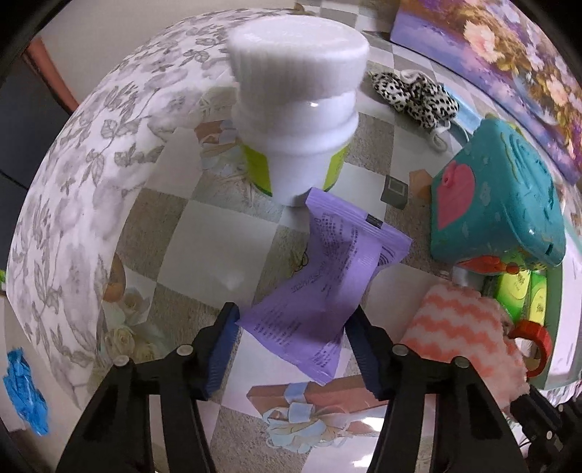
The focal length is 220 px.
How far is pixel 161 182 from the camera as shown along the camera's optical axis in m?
0.148

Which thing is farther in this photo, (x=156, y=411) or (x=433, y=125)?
(x=433, y=125)

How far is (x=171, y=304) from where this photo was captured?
128 millimetres

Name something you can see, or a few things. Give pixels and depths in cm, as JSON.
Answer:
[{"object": "white pill bottle", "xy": [298, 120], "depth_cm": 6.9}]

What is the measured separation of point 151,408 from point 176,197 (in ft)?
0.526

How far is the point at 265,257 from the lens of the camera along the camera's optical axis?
0.136m

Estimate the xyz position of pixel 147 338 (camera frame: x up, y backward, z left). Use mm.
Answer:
(-61, -122, 98)

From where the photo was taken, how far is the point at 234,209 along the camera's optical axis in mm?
143

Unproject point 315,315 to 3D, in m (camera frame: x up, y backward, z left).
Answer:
(-0.029, -0.097, -0.011)

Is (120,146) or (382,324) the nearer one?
(382,324)

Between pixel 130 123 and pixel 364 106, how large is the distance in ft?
0.800

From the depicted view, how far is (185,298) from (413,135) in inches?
8.93

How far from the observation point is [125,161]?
0.509 feet

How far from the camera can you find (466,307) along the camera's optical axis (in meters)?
0.102

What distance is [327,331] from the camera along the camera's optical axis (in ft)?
0.317

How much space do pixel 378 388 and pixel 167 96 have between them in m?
0.295

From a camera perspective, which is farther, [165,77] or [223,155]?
[165,77]

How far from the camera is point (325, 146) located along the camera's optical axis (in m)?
0.083
